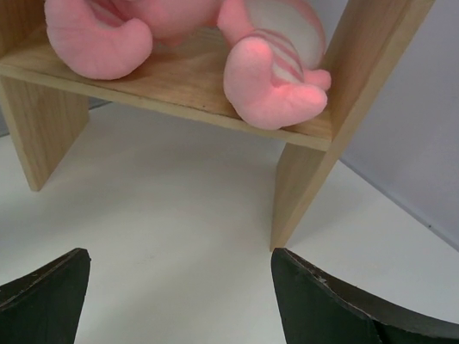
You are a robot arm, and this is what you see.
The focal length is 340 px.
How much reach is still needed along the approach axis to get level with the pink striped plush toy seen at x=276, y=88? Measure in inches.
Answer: 7.7
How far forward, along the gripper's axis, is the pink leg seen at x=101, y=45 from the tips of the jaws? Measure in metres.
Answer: 0.254
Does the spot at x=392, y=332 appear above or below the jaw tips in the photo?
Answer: below
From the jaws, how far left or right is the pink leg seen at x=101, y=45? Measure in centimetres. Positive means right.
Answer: -8.1
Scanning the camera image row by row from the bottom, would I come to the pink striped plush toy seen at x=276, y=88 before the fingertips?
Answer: no
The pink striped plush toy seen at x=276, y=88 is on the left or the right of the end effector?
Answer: right
